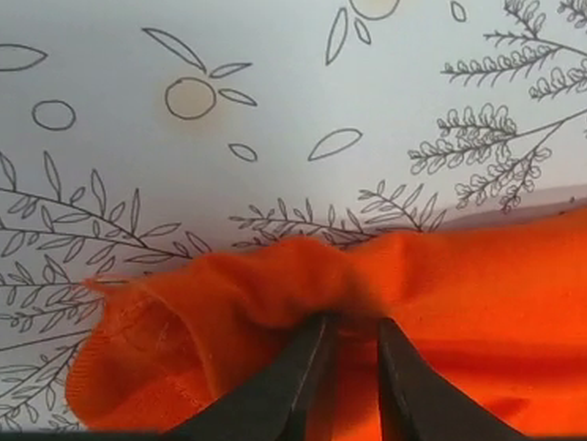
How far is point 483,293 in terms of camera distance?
145 millimetres

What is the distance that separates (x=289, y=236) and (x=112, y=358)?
0.046 metres

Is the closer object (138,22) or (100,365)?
(138,22)

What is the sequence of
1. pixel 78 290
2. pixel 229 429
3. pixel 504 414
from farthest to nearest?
pixel 504 414 > pixel 78 290 > pixel 229 429

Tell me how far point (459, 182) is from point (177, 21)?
0.069m

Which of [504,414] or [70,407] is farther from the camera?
[504,414]

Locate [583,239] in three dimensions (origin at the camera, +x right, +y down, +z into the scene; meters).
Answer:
(0.072, 0.005, 0.147)

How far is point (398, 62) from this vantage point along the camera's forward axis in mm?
117

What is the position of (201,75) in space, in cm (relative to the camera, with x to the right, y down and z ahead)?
(-1.6, -2.5, 11.0)

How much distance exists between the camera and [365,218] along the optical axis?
136 mm

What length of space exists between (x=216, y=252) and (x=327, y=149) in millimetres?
32

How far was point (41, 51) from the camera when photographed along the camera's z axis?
0.102 metres

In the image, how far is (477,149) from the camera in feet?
0.436

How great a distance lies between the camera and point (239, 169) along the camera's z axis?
122mm

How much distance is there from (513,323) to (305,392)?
8.4 centimetres

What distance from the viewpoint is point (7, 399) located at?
141 millimetres

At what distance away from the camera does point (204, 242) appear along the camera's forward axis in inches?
5.11

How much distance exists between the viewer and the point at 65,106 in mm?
108

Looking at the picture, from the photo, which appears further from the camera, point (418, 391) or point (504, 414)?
point (504, 414)

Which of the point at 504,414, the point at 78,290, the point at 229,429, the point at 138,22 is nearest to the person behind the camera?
the point at 229,429

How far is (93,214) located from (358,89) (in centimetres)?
5.5

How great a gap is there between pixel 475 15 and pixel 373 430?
0.343ft

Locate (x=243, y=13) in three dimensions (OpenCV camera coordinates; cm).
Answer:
(-0.8, -3.4, 10.6)
